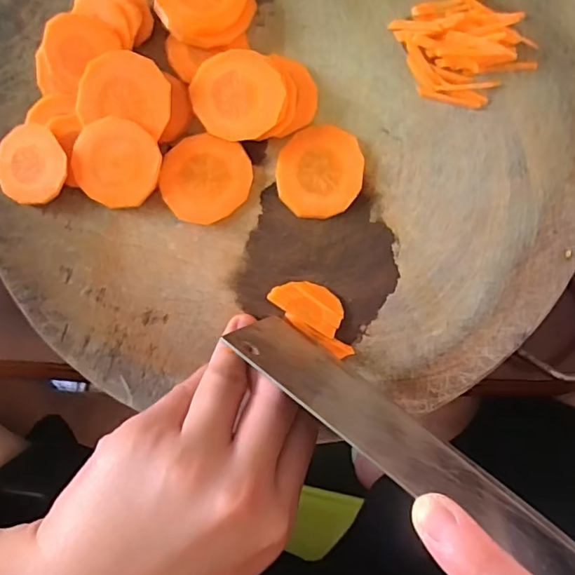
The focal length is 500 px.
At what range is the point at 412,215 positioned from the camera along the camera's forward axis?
269 millimetres

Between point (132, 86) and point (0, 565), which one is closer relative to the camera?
point (0, 565)

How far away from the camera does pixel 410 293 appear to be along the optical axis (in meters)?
0.27

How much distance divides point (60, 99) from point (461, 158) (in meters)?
0.22

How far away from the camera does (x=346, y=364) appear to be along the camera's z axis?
26.2cm

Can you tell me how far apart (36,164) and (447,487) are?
0.25 meters

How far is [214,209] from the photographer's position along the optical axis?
0.27 m

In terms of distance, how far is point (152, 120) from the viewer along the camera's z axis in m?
0.26

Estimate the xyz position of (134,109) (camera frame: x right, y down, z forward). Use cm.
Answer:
(-7.8, -9.1, 25.5)

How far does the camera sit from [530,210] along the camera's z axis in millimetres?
268

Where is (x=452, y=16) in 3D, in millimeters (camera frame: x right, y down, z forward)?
(87, -143, 265)

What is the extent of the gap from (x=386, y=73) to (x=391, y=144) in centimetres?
4.0

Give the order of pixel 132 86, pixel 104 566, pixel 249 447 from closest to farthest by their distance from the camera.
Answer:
pixel 104 566, pixel 249 447, pixel 132 86

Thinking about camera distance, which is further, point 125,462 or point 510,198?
point 510,198

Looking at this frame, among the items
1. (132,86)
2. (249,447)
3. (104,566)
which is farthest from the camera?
(132,86)

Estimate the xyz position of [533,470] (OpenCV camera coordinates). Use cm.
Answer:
(17.4, 13.0, 35.4)

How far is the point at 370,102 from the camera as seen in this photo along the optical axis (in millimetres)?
275

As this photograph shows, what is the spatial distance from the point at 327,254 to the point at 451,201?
0.237ft

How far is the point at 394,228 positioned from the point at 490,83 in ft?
0.31

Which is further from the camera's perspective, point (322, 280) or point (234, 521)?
point (322, 280)

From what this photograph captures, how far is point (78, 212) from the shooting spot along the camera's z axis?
0.27 metres

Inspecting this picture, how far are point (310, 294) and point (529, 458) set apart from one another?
0.727 feet

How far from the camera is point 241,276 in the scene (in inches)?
10.55
